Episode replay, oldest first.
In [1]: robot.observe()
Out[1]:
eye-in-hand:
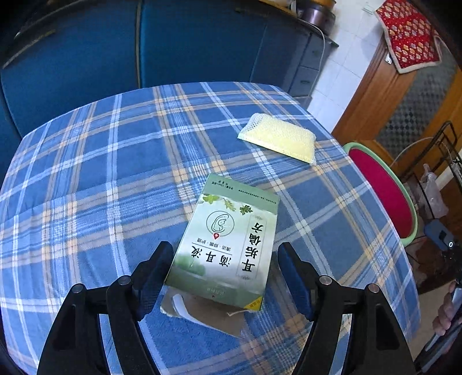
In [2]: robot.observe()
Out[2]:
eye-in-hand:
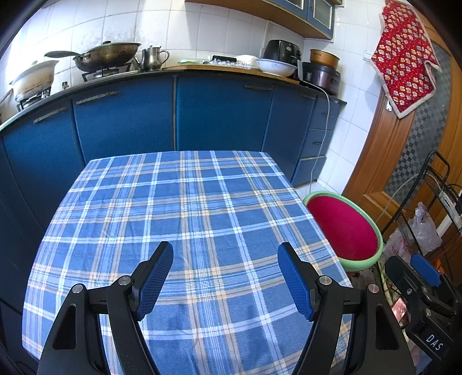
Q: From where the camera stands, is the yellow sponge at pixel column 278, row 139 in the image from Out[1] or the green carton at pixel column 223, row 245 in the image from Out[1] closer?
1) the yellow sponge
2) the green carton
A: 2) the green carton
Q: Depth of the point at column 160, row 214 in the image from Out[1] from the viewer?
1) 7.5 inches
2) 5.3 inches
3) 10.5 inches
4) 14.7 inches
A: 2) 5.3 inches
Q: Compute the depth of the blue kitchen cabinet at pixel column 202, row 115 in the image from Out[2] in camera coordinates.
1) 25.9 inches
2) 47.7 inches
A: 1) 25.9 inches
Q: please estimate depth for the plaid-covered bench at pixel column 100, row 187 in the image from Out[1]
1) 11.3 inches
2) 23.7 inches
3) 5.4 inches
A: 3) 5.4 inches
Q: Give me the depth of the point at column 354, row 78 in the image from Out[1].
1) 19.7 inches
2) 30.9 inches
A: 2) 30.9 inches
